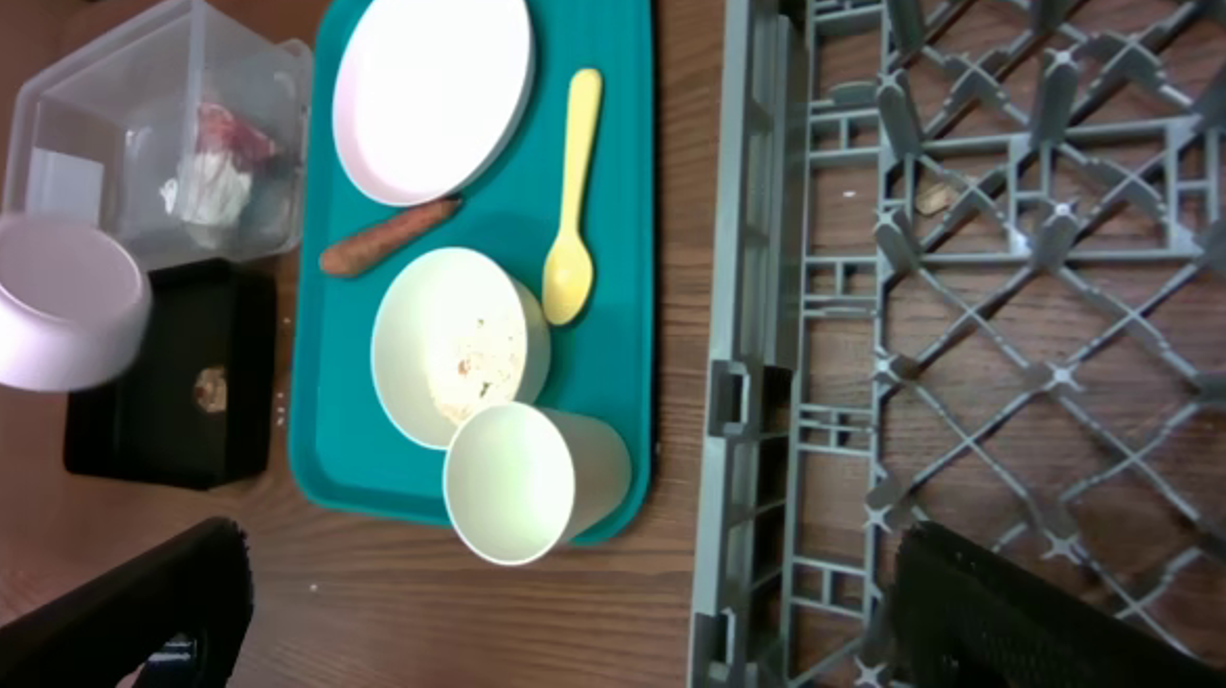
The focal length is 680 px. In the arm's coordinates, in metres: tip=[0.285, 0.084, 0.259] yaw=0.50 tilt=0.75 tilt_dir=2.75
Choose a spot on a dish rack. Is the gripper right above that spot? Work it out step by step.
Dish rack: at (978, 377)
Going straight down, the gripper lands at: (847, 449)
Gap right in the image ~ 0.054 m
Gap up in the image ~ 0.033 m
Image right, in the arm's axes = (cos(yaw), sin(yaw)) = (cos(0.50), sin(0.50)) = (0.878, 0.479)
Image up, in the arm's axes = (-sin(yaw), cos(yaw)) = (-0.479, 0.878)
Move = gap right * image right + gap up * image up = 0.054 * (0.878, 0.479) + 0.033 * (-0.479, 0.878) = (0.032, 0.055) m
Goal = tip + move = (0.285, 0.084) + (0.032, 0.055) = (0.317, 0.139) m
Distance to move = sqrt(0.032**2 + 0.055**2) = 0.064 m
Lined up (within 0.02 m)? 0.064 >= 0.02, so no
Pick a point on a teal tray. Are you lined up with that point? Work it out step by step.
Teal tray: at (362, 471)
Going straight down, the gripper lands at: (847, 449)
Gap right in the image ~ -0.334 m
Gap up in the image ~ -0.032 m
Image right, in the arm's axes = (cos(yaw), sin(yaw)) = (cos(0.50), sin(0.50)) = (0.878, 0.479)
Image up, in the arm's axes = (-sin(yaw), cos(yaw)) = (-0.479, 0.878)
Move = gap right * image right + gap up * image up = -0.334 * (0.878, 0.479) + (-0.032) * (-0.479, 0.878) = (-0.278, -0.188) m
Goal = tip + move = (0.285, 0.084) + (-0.278, -0.188) = (0.007, -0.104) m
Distance to move = sqrt((-0.278)**2 + (-0.188)**2) = 0.336 m
Lined up (within 0.02 m)? 0.336 >= 0.02, so no
